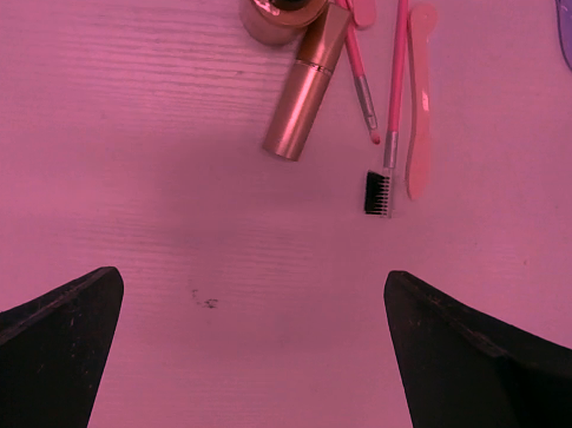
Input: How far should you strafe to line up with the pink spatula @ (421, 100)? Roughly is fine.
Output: 89 mm to the right
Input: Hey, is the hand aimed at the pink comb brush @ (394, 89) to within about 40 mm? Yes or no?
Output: no
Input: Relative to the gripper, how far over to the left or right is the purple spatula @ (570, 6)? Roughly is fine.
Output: 170 mm to the right
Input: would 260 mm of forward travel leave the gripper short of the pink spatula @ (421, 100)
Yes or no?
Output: no
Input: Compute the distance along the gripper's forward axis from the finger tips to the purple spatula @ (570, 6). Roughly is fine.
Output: approx. 172 mm
